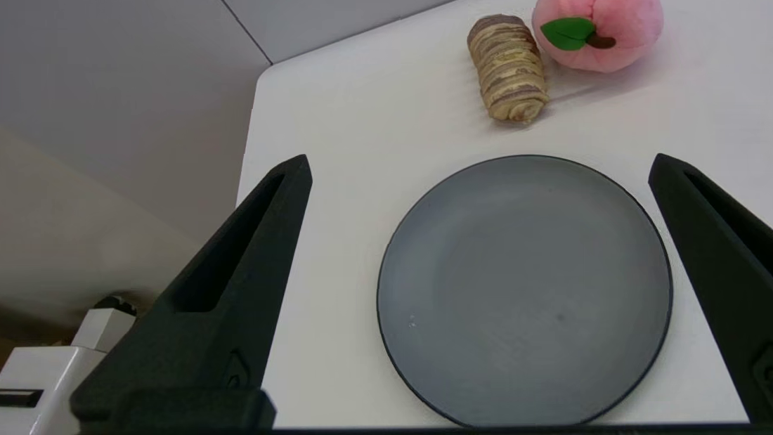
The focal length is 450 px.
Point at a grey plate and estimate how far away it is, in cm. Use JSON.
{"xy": [524, 287], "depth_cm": 35.7}
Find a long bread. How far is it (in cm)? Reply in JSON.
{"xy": [507, 67], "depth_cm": 44.7}
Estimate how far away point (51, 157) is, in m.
0.724
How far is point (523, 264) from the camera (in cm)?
36.7
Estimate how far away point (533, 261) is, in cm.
36.7
